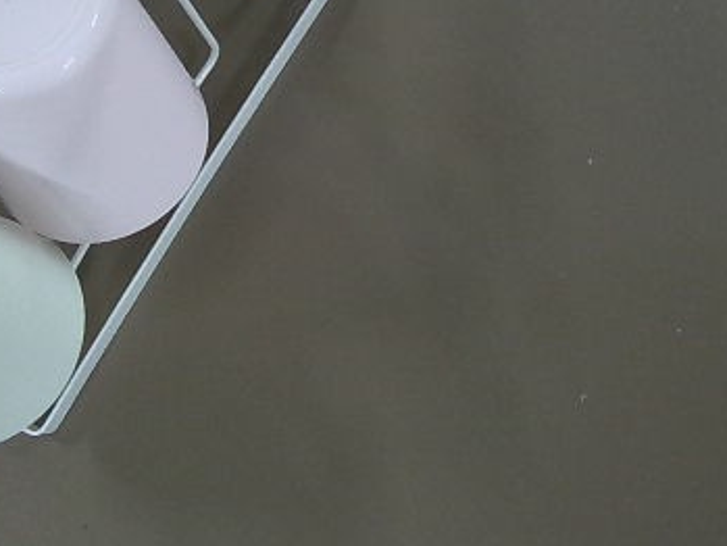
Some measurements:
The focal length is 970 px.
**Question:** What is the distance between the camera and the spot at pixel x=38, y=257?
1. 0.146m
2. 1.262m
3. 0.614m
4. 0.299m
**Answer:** 4

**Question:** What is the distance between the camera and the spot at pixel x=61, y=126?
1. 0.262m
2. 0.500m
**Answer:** 1

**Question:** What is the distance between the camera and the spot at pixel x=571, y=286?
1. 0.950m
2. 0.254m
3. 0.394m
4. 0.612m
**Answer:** 3

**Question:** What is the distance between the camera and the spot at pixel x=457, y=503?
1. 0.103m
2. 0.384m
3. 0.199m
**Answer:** 2

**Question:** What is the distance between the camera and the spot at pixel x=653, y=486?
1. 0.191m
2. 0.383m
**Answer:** 2

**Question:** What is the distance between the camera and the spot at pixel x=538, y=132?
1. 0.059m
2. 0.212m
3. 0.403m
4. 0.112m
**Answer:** 3

